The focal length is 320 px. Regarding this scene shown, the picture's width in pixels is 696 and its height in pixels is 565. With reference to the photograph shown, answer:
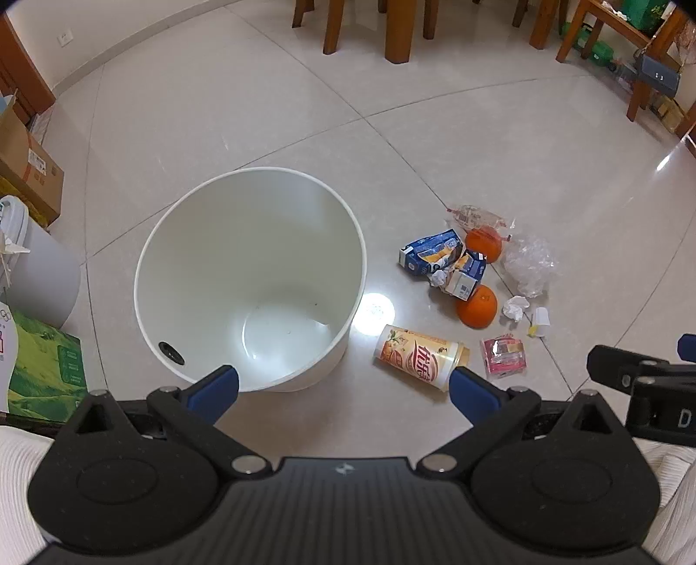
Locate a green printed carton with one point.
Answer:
[44, 370]

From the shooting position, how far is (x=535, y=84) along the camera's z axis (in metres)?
0.836

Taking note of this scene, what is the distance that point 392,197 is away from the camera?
644 mm

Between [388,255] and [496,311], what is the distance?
21.5 cm

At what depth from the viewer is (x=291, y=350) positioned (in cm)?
50.3

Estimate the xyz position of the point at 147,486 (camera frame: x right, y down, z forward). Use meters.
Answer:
(-0.039, 0.037, 0.048)

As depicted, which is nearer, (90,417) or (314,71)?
(90,417)

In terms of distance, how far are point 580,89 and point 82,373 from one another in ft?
5.791

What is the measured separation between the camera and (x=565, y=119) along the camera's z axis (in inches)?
30.45

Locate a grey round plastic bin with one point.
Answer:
[37, 265]

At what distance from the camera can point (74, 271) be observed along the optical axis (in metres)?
0.578

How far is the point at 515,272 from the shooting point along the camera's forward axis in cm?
52.6

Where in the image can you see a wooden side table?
(622, 27)

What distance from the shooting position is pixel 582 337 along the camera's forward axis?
1.748 ft

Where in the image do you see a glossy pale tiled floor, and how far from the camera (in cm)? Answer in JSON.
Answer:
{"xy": [270, 113], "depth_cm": 75.1}

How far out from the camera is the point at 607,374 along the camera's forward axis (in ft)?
0.372

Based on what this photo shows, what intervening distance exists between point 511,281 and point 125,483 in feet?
2.066

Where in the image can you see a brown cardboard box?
(26, 170)

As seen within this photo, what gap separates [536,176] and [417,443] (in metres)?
0.645

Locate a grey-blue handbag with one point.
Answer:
(656, 75)

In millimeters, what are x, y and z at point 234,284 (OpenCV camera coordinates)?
(-165, -15, 478)

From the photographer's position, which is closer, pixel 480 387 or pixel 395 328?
pixel 480 387

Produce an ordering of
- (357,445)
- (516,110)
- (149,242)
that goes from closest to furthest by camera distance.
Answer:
(149,242) < (357,445) < (516,110)
